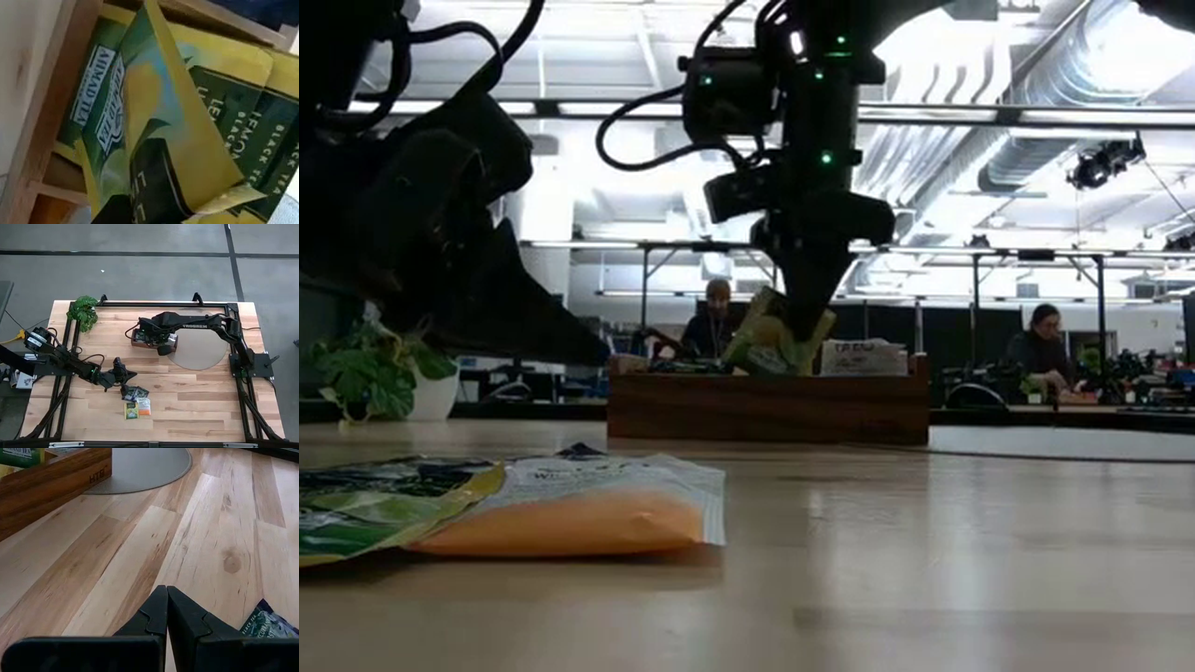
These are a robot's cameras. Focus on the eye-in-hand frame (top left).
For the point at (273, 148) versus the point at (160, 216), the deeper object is the point at (273, 148).
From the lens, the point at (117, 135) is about 11.0 cm away.
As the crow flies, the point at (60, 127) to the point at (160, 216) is 6.0 cm.
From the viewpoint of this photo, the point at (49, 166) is 13.2 cm away.
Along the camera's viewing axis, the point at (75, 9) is 12.4 cm out.
